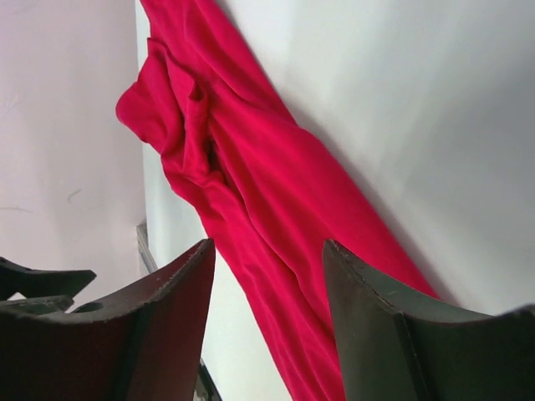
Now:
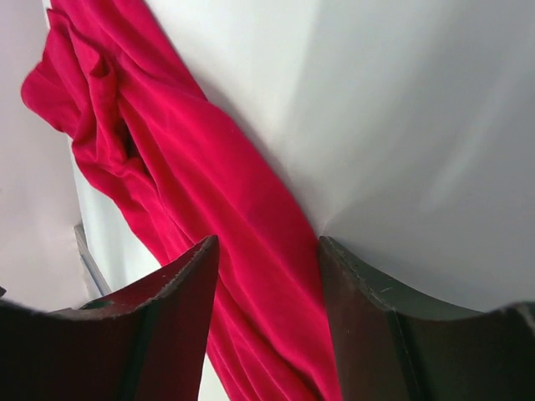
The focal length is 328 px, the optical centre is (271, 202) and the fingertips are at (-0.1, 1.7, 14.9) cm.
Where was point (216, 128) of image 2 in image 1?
[308, 151]
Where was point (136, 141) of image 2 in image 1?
[224, 157]
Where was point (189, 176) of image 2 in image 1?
[275, 192]
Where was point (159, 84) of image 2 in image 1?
[253, 110]
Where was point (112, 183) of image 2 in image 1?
[194, 192]
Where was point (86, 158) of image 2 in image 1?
[173, 168]
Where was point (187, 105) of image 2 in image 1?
[279, 129]
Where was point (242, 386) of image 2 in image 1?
[310, 387]
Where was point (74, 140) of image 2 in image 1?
[163, 152]
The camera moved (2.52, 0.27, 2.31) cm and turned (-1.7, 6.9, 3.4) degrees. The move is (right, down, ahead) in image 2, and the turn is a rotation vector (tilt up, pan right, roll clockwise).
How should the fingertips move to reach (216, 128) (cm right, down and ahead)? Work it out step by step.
Match in image 1: (308, 151)
Lens distortion: small
Without the rotation = (308, 151) rotated by (1.7, -6.9, -3.4) degrees = (265, 140)
Disparity in x = 265 - 216 = 49 px
Pixels from centre = 265 - 271 = -6 px
Depth = (focal length · move right - pixels from centre · move ahead) / disparity = (328 · 2.52 - (-6) · 2.31) / 49 = (826.56 - (-13.86)) / 49 = 840.42 / 49 = 17.2 cm
Right of the camera = (x - centre x) · depth / focal length = (216 - 271) · 17.2 / 328 = -2.9 cm
Down from the camera = (y - centre y) · depth / focal length = (128 - 202) · 17.2 / 328 = -3.9 cm
Offset = (right, down, depth) - fingertips = (-2.9, -3.9, 17.2) - (-0.1, 1.7, 14.9) = (-2.8, -5.6, 2.3) cm
Would closing now pinch that exact spot? no
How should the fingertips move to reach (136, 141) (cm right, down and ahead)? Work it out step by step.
Match in image 1: (224, 157)
Lens distortion: small
Without the rotation = (224, 157) rotated by (1.7, -6.9, -3.4) degrees = (179, 150)
Disparity in x = 179 - 136 = 43 px
Pixels from centre = 179 - 271 = -92 px
Depth = (focal length · move right - pixels from centre · move ahead) / disparity = (328 · 2.52 - (-92) · 2.31) / 43 = (826.56 - (-212.52)) / 43 = 1039.08 / 43 = 24.2 cm
Right of the camera = (x - centre x) · depth / focal length = (136 - 271) · 24.2 / 328 = -10.0 cm
Down from the camera = (y - centre y) · depth / focal length = (141 - 202) · 24.2 / 328 = -4.5 cm
Offset = (right, down, depth) - fingertips = (-10.0, -4.5, 24.2) - (-0.1, 1.7, 14.9) = (-9.9, -6.2, 9.3) cm
Would closing now pinch that exact spot? no
